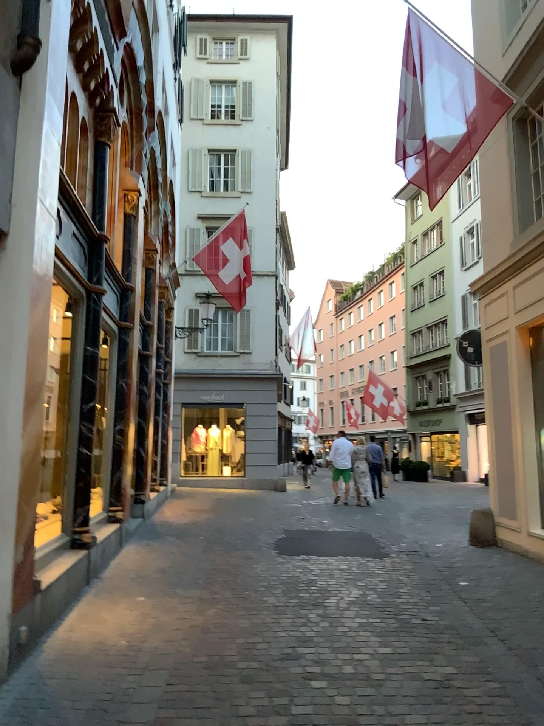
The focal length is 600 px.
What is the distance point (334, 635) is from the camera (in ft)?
13.7

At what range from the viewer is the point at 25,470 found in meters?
3.65

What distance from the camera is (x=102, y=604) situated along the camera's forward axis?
4.84 metres

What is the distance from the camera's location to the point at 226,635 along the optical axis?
13.8 feet

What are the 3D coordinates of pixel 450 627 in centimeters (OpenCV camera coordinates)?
(131, 198, 440)

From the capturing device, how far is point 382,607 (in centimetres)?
481

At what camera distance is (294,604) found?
4867 millimetres

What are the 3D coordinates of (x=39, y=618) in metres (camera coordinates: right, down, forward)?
(-1.67, 1.90, 4.37)

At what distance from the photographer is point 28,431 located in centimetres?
364

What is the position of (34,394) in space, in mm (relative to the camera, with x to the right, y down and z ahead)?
(-1439, 237, 3666)

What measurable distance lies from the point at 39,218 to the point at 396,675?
3.44 m

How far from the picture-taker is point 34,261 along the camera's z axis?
3570 millimetres

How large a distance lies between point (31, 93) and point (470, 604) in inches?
192

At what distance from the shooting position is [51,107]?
400 centimetres
